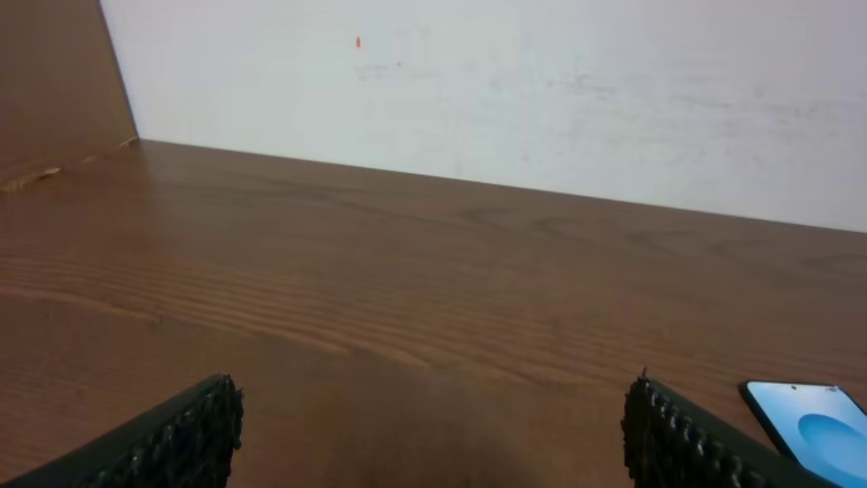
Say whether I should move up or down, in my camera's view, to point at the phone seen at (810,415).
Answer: Looks like down.
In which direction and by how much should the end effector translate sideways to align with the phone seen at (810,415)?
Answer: Looks like 25.7 centimetres to the right.
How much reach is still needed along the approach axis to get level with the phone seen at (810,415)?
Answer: 14.7 centimetres or so.
